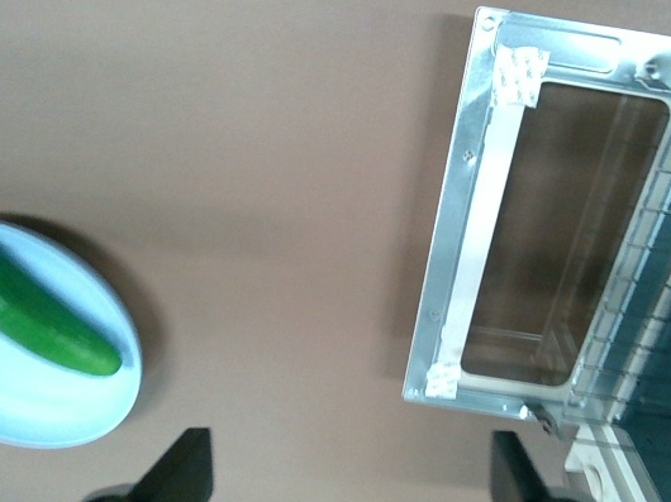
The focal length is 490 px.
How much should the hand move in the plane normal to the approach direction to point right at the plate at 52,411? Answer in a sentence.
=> It's 307 millimetres to the left and 120 millimetres down in the gripper's frame.
